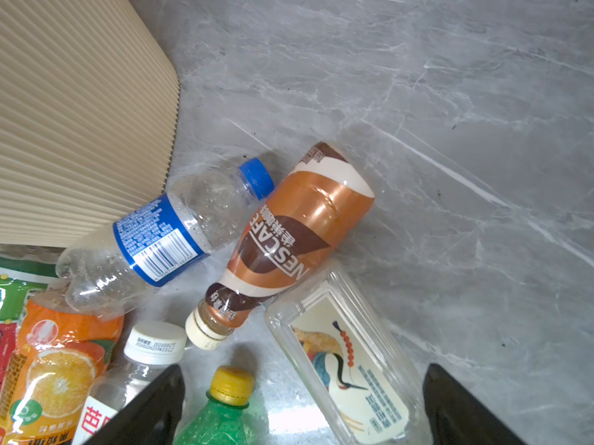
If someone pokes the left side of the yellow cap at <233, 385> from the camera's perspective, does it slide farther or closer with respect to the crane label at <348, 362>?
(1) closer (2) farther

1

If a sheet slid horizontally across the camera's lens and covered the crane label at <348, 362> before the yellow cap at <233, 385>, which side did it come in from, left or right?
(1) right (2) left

1

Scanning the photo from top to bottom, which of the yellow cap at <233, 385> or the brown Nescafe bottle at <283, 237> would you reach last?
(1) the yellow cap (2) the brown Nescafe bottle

1

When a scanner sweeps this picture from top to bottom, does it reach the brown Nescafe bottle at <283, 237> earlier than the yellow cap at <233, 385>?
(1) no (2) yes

2

